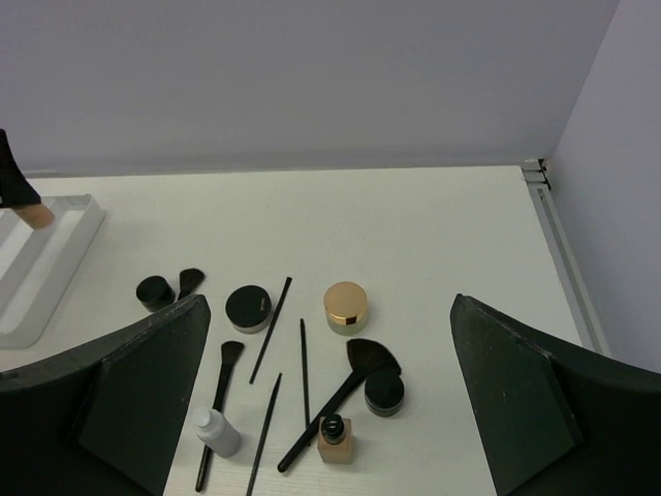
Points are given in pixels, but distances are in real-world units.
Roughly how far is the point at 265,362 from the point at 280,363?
0.019 metres

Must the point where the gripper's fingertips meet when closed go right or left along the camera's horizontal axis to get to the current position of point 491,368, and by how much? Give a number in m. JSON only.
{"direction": "right", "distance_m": 0.045}

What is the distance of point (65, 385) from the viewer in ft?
0.235

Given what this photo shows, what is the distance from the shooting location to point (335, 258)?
614 mm

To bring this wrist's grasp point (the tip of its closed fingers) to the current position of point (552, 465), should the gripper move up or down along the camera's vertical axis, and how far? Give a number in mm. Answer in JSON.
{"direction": "down", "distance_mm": 23}

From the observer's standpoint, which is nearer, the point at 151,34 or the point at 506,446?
the point at 506,446

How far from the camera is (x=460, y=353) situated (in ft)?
0.455

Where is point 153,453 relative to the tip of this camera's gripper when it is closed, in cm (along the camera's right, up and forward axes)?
(-4.5, -3.3, -4.4)

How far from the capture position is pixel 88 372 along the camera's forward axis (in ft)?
0.259

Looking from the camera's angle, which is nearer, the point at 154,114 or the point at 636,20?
the point at 636,20

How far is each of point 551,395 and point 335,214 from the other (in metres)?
0.597

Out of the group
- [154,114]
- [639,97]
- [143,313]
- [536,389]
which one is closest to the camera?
[536,389]

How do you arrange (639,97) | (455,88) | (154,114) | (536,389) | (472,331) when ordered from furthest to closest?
(154,114), (455,88), (639,97), (472,331), (536,389)

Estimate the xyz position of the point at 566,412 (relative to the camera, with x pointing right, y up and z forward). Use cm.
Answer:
(4.5, -3.1, 7.5)

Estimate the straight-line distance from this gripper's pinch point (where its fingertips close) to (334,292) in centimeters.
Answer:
37.7

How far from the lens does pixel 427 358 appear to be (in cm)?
50.6

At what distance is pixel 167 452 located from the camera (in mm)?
114

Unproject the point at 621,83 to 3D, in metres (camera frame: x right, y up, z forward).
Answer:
(0.384, 0.213, 0.524)

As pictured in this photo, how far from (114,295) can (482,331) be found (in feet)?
2.011

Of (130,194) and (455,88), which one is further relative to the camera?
(130,194)

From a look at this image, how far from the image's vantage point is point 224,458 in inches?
17.85

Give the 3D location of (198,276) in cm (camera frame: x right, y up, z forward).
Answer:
(-19.2, -4.5, 60.8)

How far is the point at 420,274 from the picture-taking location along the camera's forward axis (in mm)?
584

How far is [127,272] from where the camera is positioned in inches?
24.90

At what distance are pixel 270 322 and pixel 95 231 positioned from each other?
0.369 meters

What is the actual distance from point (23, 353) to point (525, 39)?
826mm

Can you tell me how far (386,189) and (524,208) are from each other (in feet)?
0.725
